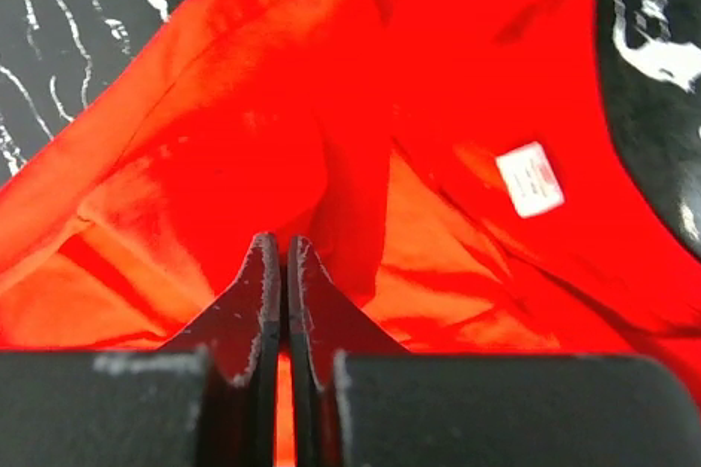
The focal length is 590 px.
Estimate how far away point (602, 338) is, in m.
0.25
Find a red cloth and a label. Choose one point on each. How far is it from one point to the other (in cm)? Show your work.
Red cloth: at (390, 34), depth ≈ 24.6 cm
Label: at (526, 168), depth ≈ 24.0 cm
Offset across the image ≈ 7.9 cm
Depth offset = 24.6 - 24.0 = 0.6 cm
Straight-line distance = √(offset across the image² + depth offset²) = √(7.9² + 0.6²) = 7.9 cm
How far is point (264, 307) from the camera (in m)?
0.10
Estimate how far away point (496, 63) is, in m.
0.23
